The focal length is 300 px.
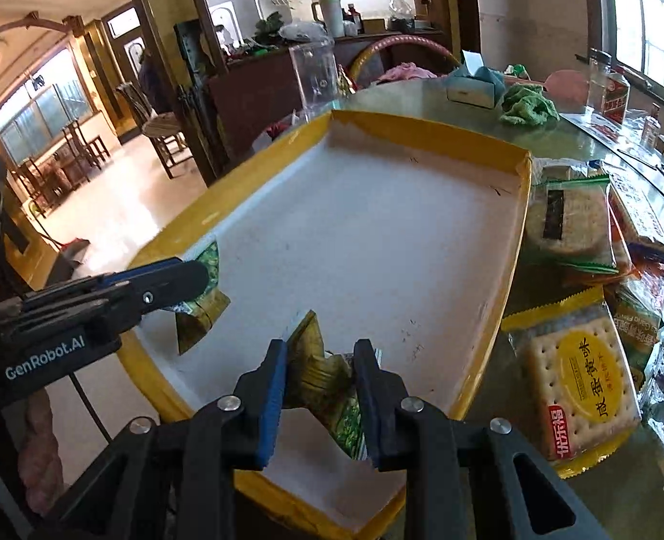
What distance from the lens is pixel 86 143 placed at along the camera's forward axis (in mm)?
2895

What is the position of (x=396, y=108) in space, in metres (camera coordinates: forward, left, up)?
(0.413, -0.104, 0.255)

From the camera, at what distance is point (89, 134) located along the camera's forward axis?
296.1 centimetres

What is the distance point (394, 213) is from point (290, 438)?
0.592 ft

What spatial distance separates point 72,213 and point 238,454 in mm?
3836

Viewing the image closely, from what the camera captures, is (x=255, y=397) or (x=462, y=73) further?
(x=462, y=73)

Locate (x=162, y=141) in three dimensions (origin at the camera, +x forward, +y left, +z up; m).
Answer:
(2.014, 1.405, 1.088)

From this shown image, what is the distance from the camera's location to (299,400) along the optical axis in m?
0.10

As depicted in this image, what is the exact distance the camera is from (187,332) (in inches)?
6.41

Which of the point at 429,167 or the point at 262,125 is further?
the point at 262,125

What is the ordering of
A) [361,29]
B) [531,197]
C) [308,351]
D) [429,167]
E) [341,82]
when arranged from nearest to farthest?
[308,351], [531,197], [429,167], [341,82], [361,29]

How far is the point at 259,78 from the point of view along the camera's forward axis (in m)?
1.04

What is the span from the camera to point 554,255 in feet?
0.52

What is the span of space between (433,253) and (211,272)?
14.6 centimetres

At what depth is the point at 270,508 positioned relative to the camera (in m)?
0.08

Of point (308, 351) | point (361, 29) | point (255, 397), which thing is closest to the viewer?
point (255, 397)

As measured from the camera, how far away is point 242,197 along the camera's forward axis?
10.44 inches

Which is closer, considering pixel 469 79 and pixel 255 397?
pixel 255 397

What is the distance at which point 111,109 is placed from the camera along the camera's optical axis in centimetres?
313.7

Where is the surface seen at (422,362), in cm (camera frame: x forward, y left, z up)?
(15.0, -4.9, -5.0)

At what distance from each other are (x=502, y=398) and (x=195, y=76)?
4.624ft

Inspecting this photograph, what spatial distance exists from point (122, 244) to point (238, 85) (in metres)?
1.39

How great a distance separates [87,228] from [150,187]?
771mm
